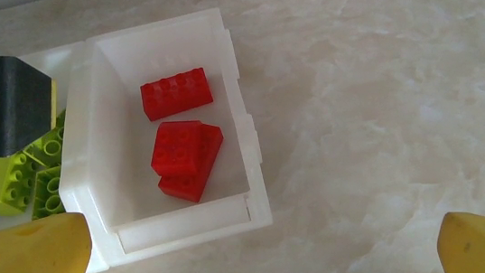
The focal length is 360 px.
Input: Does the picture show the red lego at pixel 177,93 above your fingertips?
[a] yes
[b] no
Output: [a]
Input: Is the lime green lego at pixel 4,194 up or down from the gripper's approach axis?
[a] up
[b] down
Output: [b]
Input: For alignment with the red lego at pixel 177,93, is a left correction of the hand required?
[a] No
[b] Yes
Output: [b]
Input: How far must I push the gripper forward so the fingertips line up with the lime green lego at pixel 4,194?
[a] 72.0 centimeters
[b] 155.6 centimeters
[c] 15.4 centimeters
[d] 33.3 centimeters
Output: [c]
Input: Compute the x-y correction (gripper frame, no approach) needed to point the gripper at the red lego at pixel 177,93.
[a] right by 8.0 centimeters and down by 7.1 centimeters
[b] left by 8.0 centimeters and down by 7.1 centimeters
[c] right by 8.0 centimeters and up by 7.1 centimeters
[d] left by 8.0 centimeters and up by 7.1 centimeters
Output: [b]
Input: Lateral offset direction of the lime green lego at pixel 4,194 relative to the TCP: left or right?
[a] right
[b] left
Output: [b]
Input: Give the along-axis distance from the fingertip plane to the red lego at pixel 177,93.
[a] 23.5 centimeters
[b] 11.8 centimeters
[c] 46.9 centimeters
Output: [a]
